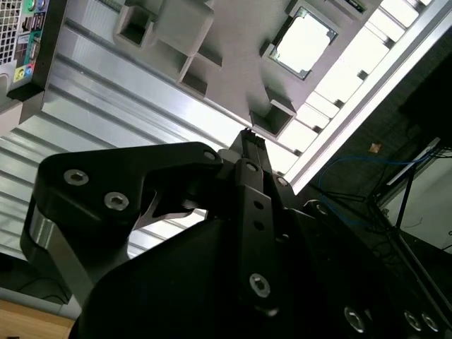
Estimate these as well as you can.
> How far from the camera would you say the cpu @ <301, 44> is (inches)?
11.0in
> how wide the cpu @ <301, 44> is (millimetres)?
48mm
